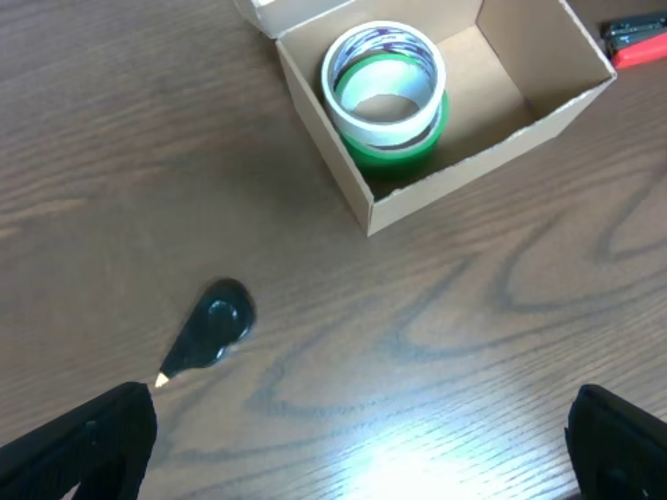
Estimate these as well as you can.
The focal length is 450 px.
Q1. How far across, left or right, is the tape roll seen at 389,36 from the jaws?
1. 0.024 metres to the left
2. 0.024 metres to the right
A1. 2

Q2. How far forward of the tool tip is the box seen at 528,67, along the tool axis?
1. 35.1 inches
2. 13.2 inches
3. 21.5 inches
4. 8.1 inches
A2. 2

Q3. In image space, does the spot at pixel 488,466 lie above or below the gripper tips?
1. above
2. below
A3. 2

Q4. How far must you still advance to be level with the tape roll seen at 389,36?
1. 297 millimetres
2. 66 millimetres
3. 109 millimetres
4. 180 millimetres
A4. 1

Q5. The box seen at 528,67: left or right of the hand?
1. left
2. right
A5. 2

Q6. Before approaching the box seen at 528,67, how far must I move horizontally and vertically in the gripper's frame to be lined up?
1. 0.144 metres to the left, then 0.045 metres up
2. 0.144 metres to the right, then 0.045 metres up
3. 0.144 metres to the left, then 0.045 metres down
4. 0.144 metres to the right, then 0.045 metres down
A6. 2

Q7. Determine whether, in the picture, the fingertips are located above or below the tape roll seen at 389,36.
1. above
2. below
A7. 2

